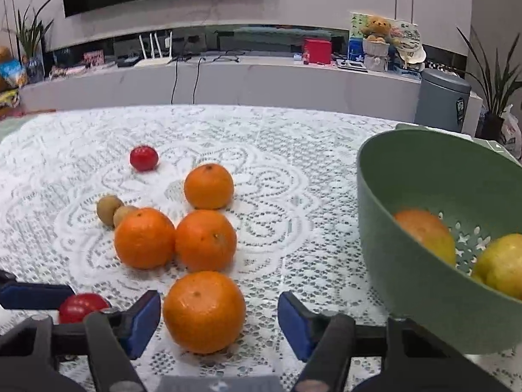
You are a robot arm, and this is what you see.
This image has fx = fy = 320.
If someone said the large yellow-orange fruit at (204,307) is to the right of the yellow fruit at (423,226) in this photo, would they be right? no
If the picture were mirrored horizontally, on which side of the yellow fruit at (423,226) would the large yellow-orange fruit at (204,307) show up, right or left? right
Suppose two copies of the grey bin at (445,94) slid sideways at the same speed in opposite directions. Which way, left or right, is the one that exits the photo first going? right
